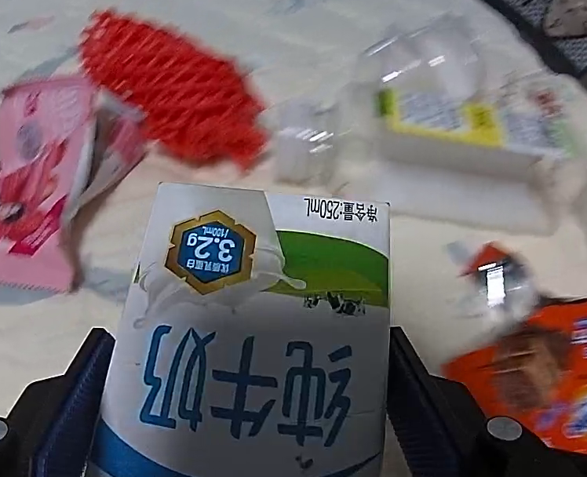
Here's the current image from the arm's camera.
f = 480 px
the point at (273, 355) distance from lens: 105 mm
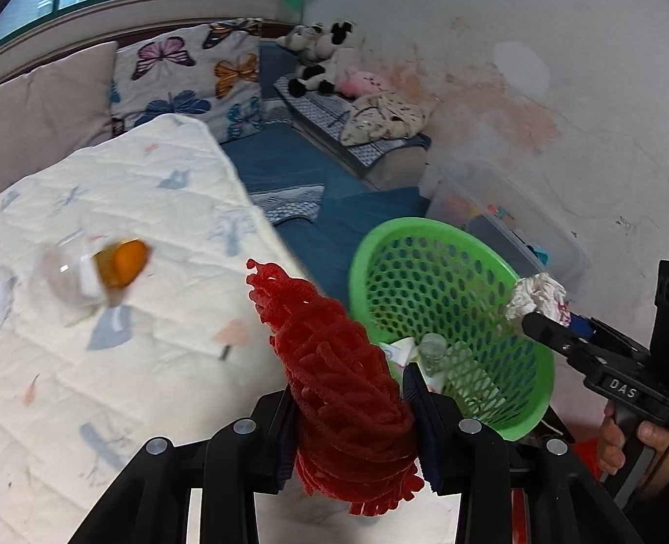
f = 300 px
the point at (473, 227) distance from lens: 623 mm
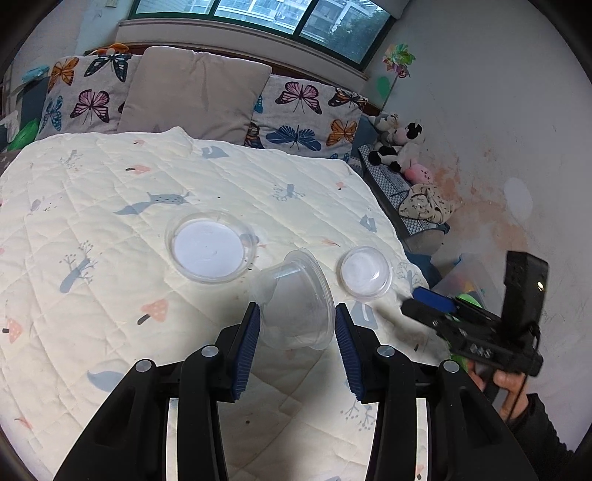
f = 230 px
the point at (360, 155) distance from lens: 1235 mm
